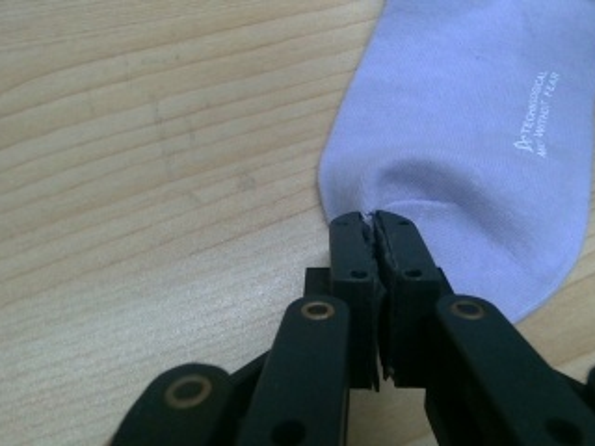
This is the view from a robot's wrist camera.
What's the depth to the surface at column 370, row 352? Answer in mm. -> The depth is 76 mm.
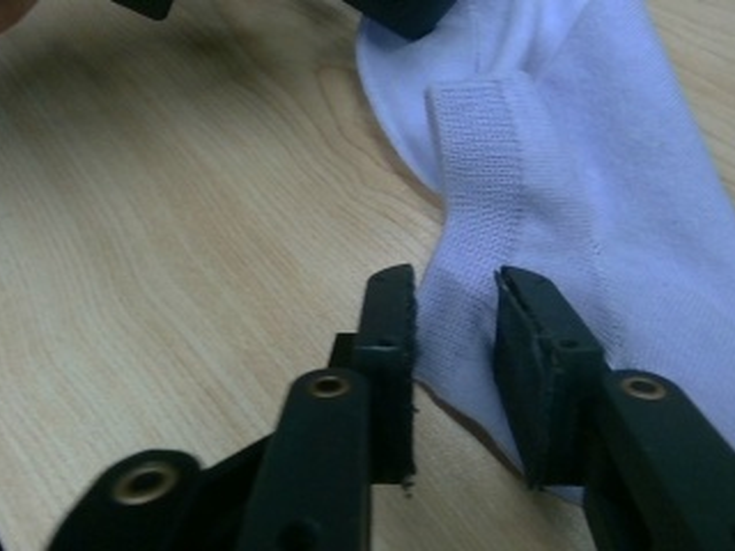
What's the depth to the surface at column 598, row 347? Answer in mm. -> The depth is 67 mm.
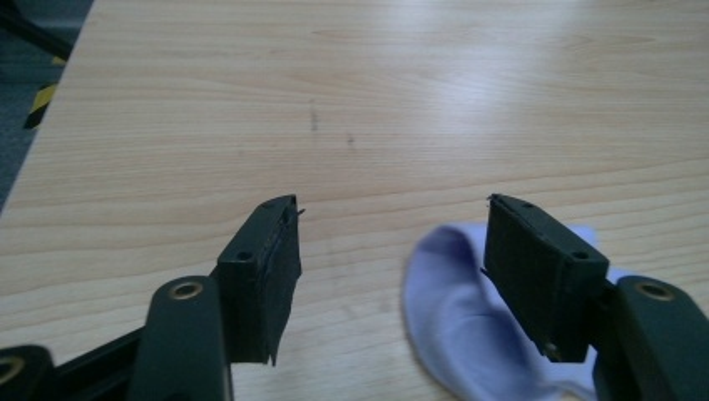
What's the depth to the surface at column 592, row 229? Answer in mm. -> The depth is 201 mm.
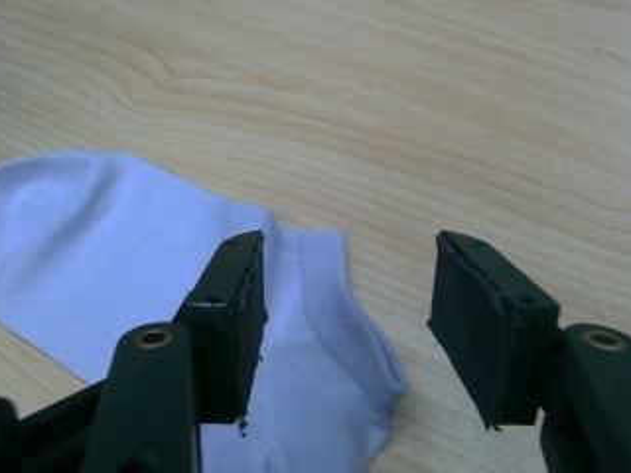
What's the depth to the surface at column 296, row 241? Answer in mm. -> The depth is 163 mm.
